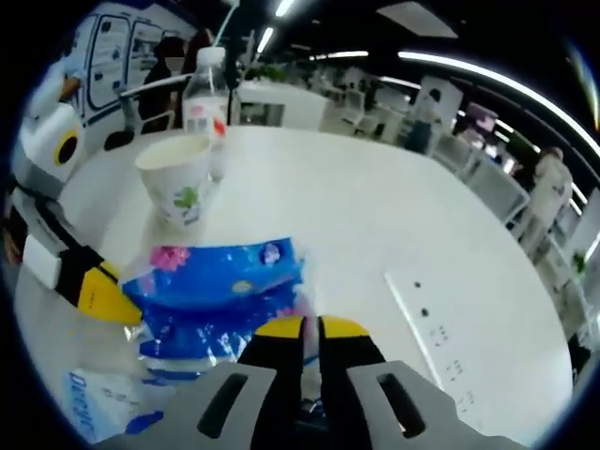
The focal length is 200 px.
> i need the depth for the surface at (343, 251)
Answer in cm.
Roughly 20 cm.
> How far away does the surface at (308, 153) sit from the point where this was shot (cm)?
Roughly 37 cm.
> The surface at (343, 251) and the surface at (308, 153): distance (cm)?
Roughly 25 cm.
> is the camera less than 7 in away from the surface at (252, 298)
Yes.
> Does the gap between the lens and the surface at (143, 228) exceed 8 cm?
Yes.
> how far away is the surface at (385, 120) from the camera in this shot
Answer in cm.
Roughly 344 cm.
